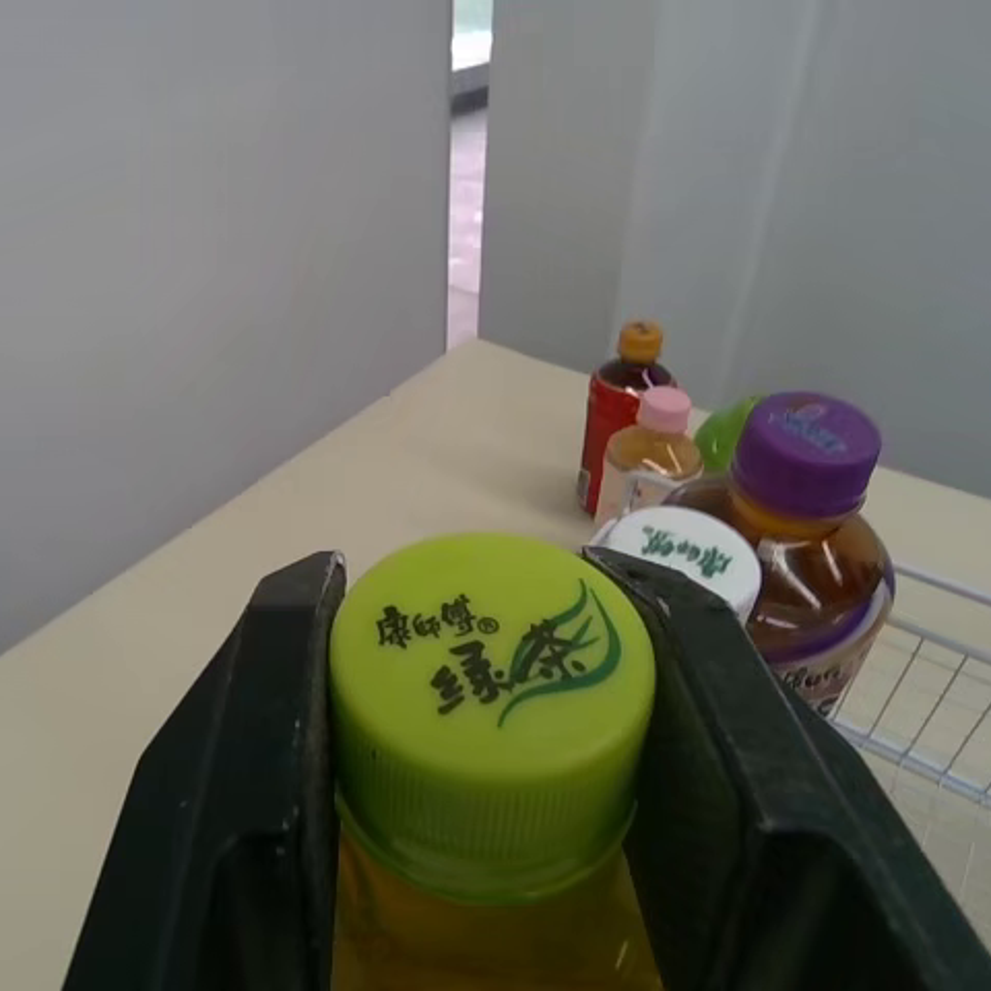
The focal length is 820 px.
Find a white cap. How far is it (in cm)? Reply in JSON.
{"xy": [705, 552], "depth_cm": 15.8}
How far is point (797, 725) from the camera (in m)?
0.063
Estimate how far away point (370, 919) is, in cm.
8.2
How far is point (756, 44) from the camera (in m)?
0.827
